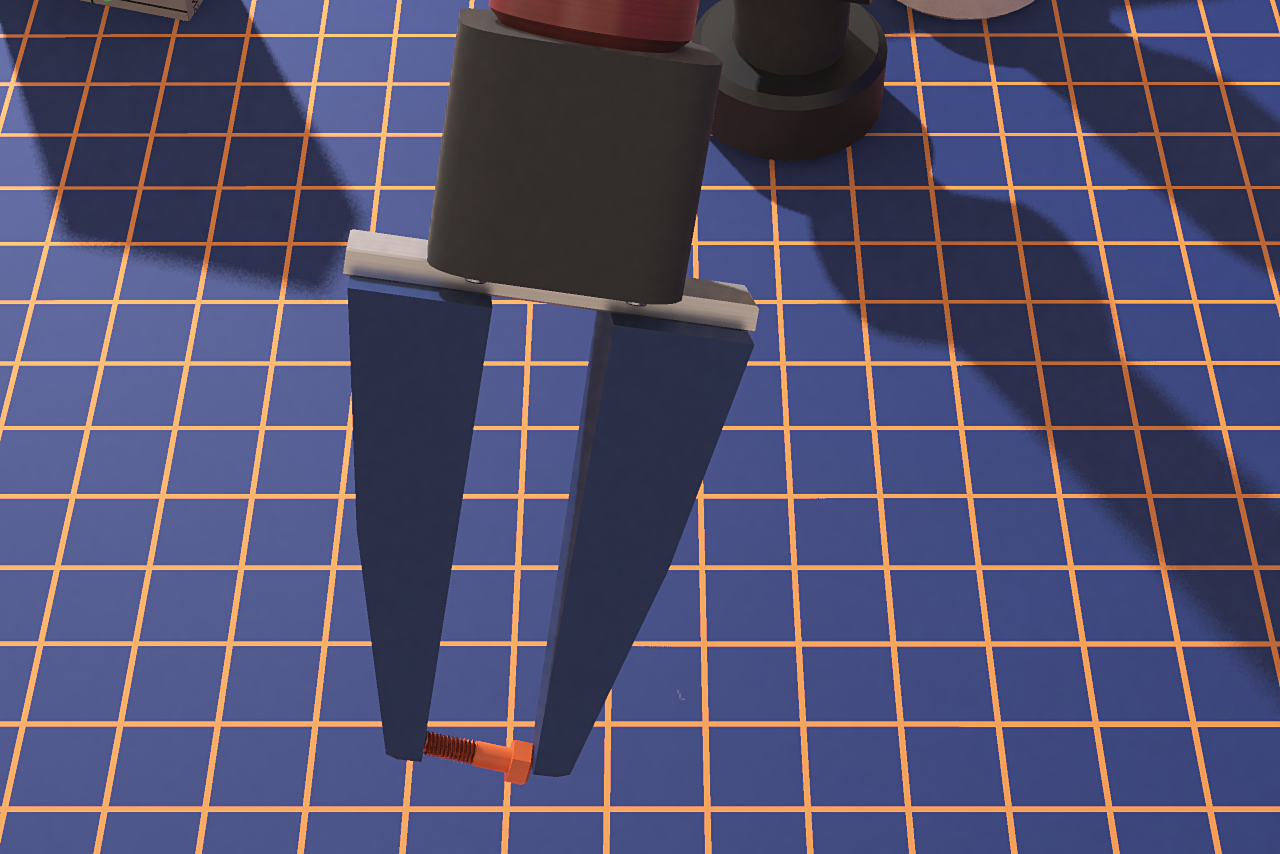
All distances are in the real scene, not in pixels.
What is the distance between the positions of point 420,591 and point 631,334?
76mm

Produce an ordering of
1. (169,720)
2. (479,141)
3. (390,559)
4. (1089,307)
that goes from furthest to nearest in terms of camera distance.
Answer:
(1089,307)
(169,720)
(390,559)
(479,141)

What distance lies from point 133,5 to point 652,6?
58.6 centimetres

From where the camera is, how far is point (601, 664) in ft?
1.615

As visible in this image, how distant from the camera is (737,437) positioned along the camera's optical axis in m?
0.813

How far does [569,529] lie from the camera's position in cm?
49.5

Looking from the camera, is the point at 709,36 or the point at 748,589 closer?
the point at 748,589

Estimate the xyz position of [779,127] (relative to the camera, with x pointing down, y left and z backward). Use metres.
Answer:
(-0.122, -0.057, -0.893)

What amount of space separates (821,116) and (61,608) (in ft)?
1.176

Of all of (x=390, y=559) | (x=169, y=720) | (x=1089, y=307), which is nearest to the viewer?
(x=390, y=559)

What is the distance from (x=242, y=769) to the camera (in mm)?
720

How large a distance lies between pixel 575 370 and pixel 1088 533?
20.2 cm

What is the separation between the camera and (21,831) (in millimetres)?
705

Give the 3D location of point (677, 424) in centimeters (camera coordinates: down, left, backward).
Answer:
(-0.1, -0.8, -47.0)

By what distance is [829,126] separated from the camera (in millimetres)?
896

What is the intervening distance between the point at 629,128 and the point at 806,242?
1.447ft

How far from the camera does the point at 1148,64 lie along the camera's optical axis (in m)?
0.952

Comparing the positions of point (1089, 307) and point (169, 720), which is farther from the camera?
point (1089, 307)

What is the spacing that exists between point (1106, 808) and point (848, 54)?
344 mm

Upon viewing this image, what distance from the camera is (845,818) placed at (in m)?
0.707

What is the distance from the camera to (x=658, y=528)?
480 mm

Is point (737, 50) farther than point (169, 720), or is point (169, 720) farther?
point (737, 50)

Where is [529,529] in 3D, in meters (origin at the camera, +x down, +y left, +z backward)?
(0.037, 0.040, -0.785)
